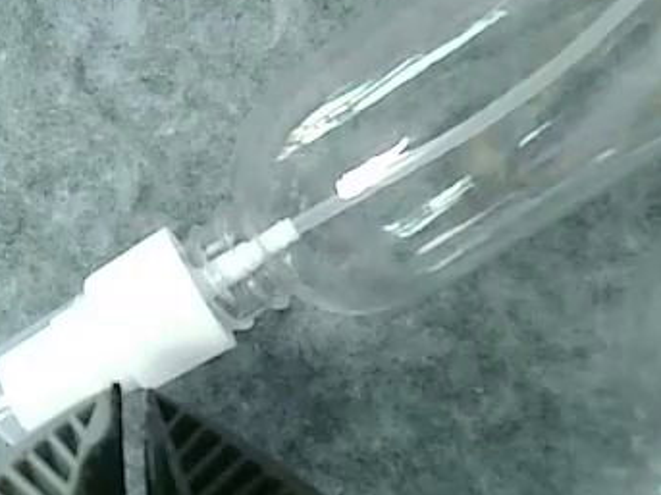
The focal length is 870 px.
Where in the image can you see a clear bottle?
(511,137)

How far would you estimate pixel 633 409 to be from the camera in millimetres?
144

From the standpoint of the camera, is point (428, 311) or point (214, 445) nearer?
point (214, 445)

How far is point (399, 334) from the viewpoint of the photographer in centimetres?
14.7

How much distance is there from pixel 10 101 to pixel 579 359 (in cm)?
10.9

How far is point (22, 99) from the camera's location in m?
0.16

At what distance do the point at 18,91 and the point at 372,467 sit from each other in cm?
9.2

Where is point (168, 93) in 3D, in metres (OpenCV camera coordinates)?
(-0.029, -0.028, 0.157)

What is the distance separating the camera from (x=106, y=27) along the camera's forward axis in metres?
0.16

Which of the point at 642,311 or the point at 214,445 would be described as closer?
the point at 214,445

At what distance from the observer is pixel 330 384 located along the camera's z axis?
0.474 feet

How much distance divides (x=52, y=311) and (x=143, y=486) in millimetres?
34

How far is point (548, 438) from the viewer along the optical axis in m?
0.14

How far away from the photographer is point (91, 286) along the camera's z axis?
130 millimetres

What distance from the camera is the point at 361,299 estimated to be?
0.14m

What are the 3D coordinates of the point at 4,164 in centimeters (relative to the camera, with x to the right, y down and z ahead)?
(-5.9, -1.5, 15.3)

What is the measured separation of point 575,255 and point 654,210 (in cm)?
1.5
